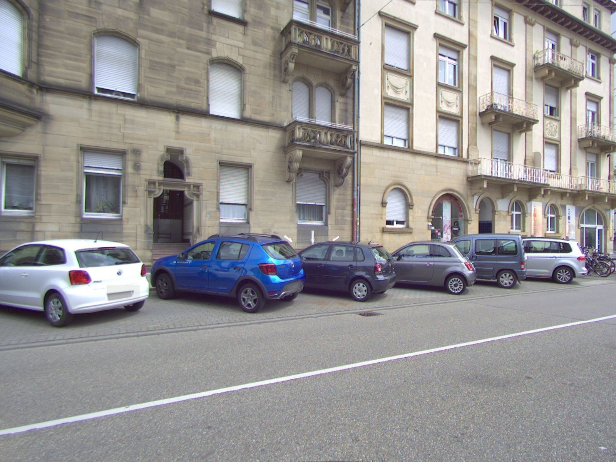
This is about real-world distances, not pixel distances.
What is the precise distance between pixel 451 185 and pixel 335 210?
7.29 metres

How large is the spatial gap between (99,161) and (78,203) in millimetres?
1443

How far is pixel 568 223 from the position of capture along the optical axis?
24.4m

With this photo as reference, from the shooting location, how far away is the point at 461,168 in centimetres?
1986

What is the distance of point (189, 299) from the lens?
929 cm

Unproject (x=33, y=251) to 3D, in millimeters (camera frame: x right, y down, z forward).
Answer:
(-5012, 369, 7341)

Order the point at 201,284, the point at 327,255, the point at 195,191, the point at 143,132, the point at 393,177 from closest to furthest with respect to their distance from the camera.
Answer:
the point at 201,284
the point at 327,255
the point at 143,132
the point at 195,191
the point at 393,177

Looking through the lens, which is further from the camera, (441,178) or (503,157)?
(503,157)

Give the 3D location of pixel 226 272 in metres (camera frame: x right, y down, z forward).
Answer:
(-1.79, 0.89, 8.53)

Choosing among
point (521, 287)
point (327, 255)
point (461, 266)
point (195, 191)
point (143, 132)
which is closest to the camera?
point (327, 255)

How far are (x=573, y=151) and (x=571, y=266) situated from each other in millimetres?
15563

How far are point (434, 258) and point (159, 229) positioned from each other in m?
10.9

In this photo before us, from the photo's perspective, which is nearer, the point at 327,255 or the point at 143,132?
the point at 327,255

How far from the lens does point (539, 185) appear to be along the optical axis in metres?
21.7

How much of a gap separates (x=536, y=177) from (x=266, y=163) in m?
17.0

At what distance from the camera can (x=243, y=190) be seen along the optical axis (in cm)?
1474

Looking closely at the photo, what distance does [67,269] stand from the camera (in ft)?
22.6

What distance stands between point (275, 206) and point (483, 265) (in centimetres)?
795

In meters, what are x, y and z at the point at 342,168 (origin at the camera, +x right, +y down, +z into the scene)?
(1.42, -2.50, 15.59)

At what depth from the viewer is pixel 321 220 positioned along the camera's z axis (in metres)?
16.3

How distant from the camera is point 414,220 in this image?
59.9ft

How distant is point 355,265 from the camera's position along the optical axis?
9826mm

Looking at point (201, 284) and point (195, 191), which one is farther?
point (195, 191)
